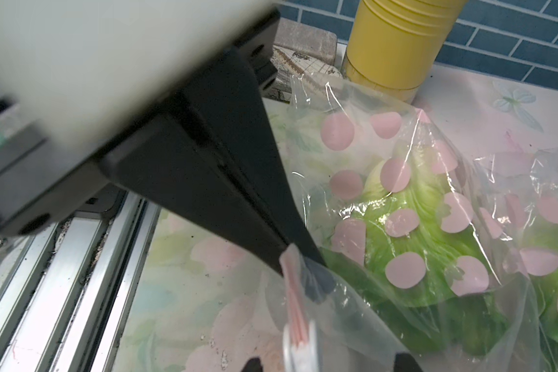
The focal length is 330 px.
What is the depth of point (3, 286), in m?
0.238
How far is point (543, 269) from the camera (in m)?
0.235
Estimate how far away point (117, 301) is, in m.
0.254
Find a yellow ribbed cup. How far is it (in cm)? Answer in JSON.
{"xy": [406, 16], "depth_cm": 35.2}
